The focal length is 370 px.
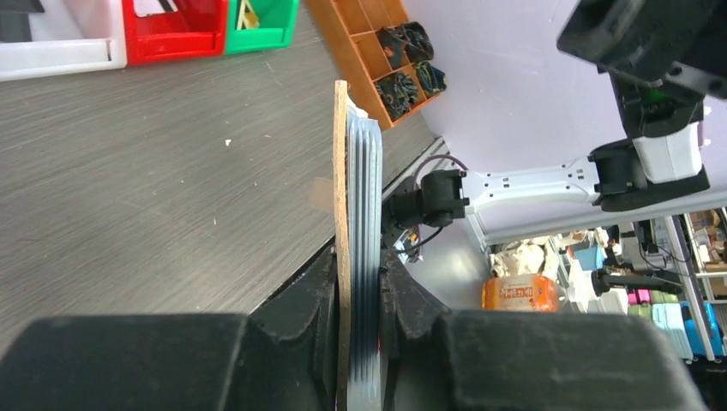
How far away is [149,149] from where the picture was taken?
0.394m

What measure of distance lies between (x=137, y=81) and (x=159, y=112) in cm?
3.8

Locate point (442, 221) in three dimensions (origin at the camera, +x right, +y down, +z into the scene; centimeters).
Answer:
(13.0, 2.2, 60.6)

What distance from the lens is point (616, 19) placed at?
203 mm

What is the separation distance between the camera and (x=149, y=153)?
393 millimetres

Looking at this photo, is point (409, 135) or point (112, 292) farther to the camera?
point (409, 135)

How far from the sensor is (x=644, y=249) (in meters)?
0.918

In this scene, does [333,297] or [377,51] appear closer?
[333,297]

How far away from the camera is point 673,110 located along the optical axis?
12.05 inches

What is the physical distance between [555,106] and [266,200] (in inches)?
24.73

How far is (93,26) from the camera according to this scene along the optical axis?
0.358 m

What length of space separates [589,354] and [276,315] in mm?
61

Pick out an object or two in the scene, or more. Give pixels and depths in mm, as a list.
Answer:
- card holder (358, 214): 103 mm

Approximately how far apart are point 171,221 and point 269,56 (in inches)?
11.58

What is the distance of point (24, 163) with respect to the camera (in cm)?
31.5

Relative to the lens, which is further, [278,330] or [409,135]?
[409,135]

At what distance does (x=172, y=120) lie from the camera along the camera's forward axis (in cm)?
42.0

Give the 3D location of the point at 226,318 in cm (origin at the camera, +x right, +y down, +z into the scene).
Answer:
(-1.3, 1.0, 3.4)
